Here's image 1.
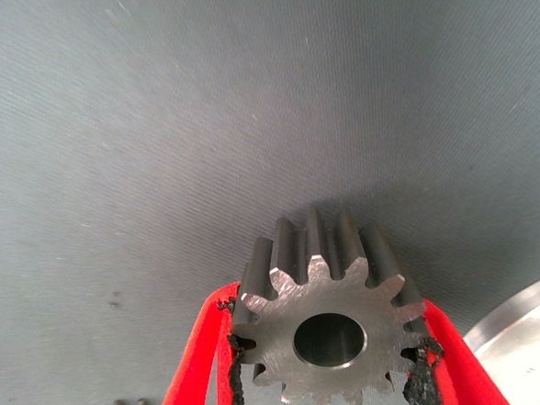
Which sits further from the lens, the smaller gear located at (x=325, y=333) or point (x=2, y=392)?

point (x=2, y=392)

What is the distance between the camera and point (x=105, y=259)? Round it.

approx. 11 cm

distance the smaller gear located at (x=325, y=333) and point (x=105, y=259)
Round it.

approx. 7 cm

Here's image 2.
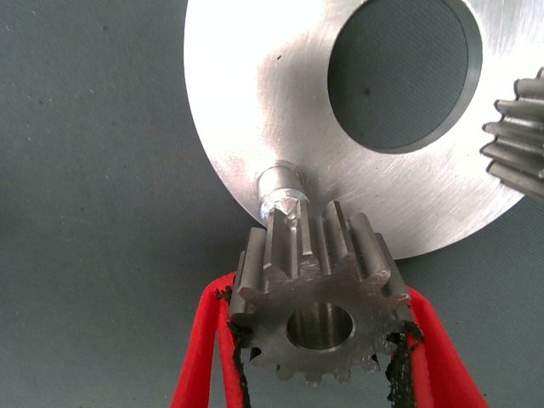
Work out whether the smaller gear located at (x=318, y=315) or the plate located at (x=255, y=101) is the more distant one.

the plate

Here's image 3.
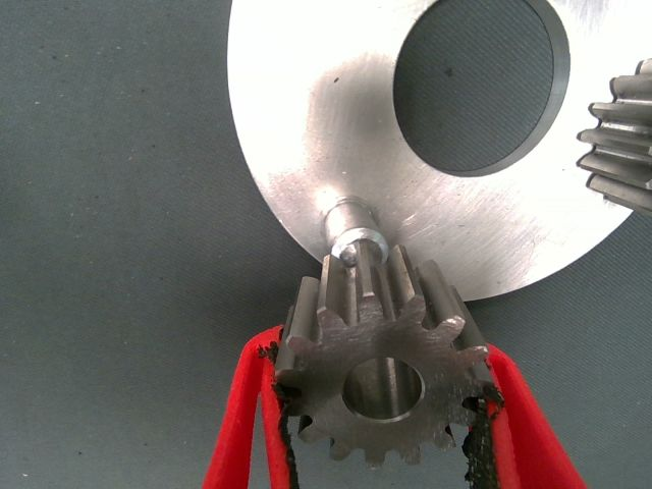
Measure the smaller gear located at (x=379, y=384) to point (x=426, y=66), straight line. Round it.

approx. 9 cm

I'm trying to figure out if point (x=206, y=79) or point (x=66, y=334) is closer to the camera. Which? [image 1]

point (x=206, y=79)

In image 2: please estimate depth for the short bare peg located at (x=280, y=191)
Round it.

approx. 10 cm

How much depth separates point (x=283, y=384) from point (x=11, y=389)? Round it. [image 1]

approx. 6 cm

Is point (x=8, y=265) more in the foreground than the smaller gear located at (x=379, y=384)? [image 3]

no

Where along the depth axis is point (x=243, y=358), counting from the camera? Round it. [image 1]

approx. 7 cm

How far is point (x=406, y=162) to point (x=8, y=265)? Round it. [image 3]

approx. 13 cm

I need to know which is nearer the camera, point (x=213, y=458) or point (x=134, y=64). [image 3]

point (x=213, y=458)

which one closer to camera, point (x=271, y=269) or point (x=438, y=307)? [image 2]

point (x=271, y=269)

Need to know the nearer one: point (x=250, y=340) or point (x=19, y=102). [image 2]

point (x=250, y=340)

